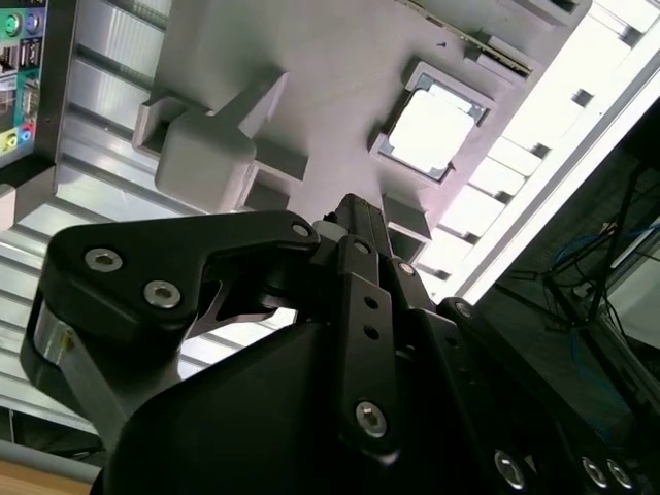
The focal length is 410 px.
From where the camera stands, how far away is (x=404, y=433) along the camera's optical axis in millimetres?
66

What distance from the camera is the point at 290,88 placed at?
0.259 metres

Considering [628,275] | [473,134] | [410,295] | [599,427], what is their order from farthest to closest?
[599,427], [628,275], [473,134], [410,295]

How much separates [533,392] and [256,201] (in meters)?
0.211

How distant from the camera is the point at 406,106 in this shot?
0.812 ft

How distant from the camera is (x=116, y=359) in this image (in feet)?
0.235

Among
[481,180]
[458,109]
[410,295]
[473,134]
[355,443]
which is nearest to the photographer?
[355,443]

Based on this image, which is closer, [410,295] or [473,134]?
[410,295]

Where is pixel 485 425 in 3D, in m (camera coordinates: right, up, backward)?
(0.028, -0.033, -0.073)

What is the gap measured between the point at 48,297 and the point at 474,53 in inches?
9.36

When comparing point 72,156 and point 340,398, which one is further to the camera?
point 72,156

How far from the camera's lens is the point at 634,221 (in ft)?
3.842

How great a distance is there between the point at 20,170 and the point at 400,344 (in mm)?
273

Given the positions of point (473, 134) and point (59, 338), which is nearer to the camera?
point (59, 338)

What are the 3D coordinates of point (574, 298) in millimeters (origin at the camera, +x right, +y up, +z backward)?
(780, -172, -1283)

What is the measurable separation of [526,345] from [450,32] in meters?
1.524

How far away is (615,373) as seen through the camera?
34.76 inches

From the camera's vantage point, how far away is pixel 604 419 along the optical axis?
1.740 m

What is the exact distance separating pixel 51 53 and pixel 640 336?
1588mm

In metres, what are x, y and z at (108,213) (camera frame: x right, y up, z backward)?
(-0.172, 0.024, -0.318)

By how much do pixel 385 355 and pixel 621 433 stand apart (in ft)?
7.513

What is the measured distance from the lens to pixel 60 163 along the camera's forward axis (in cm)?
29.1

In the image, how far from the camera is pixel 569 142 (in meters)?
0.276
